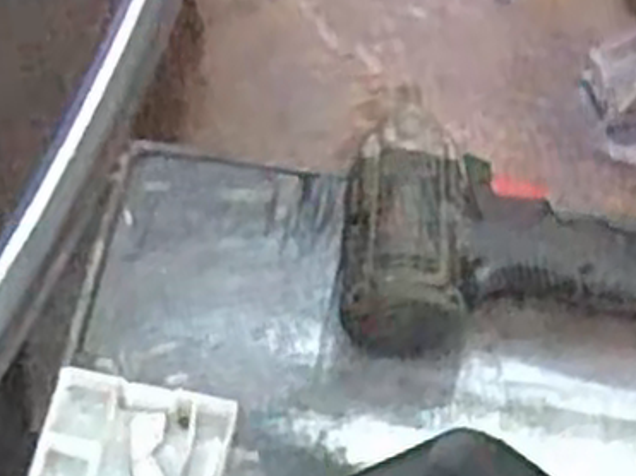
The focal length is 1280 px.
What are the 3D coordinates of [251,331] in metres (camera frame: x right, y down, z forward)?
(-0.033, 0.047, 0.636)

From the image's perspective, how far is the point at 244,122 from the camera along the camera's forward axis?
1.921 meters

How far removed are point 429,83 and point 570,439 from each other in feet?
4.478

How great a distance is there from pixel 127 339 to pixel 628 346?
0.249m

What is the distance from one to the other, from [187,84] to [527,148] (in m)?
0.510

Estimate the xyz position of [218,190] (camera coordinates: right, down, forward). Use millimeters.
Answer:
(-53, -25, 683)

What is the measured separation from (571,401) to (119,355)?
0.225 m

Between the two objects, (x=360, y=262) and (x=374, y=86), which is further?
(x=374, y=86)

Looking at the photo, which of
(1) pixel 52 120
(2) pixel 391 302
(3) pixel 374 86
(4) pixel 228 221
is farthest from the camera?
(3) pixel 374 86

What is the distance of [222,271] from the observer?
2.149ft

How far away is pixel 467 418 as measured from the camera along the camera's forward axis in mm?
629

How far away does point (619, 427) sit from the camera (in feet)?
2.037

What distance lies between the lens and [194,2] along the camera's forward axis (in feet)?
6.799

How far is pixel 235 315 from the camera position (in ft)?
2.104

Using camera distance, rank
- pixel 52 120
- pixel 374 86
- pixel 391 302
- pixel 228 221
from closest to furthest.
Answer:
pixel 391 302, pixel 228 221, pixel 52 120, pixel 374 86

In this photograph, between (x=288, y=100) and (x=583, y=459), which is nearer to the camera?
(x=583, y=459)

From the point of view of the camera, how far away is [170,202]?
0.681 meters

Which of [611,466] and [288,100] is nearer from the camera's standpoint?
[611,466]

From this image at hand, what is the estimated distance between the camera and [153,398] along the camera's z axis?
1.997 ft

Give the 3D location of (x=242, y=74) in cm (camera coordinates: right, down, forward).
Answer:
(-11.7, -25.0, 199.3)

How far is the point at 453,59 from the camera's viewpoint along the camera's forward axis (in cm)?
197.7

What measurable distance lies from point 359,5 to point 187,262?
1463 mm

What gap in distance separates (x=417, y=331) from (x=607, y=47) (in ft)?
4.779
